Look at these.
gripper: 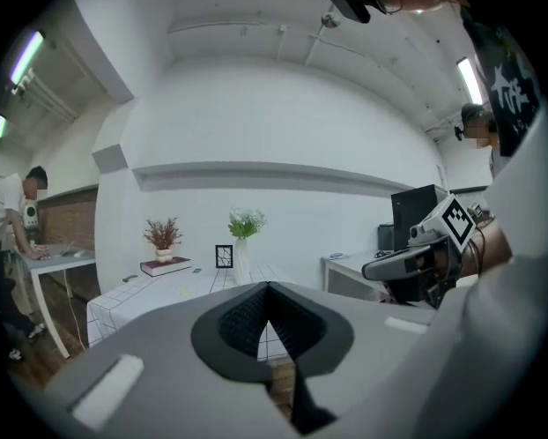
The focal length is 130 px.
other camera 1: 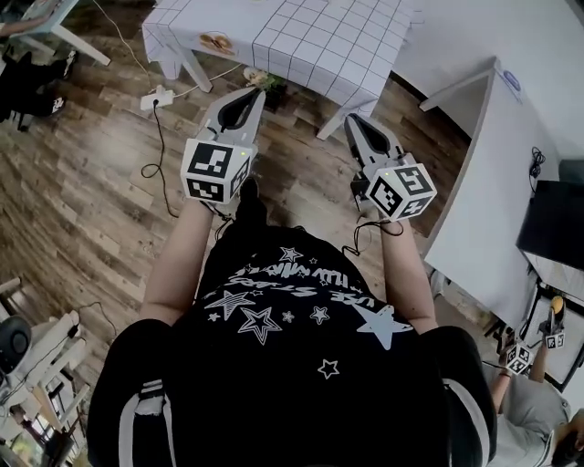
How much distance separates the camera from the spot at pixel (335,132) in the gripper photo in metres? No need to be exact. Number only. 1.12
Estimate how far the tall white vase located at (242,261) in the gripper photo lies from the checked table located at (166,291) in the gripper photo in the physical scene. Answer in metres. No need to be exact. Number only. 0.41
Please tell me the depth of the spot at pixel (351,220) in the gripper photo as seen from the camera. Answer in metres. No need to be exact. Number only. 1.27
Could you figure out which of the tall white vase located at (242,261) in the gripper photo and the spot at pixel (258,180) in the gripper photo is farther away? spot at pixel (258,180) in the gripper photo
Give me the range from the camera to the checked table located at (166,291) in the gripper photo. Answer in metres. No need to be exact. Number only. 0.48
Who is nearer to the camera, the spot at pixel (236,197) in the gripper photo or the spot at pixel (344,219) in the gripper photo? spot at pixel (236,197) in the gripper photo
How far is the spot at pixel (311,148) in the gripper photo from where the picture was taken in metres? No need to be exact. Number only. 1.04
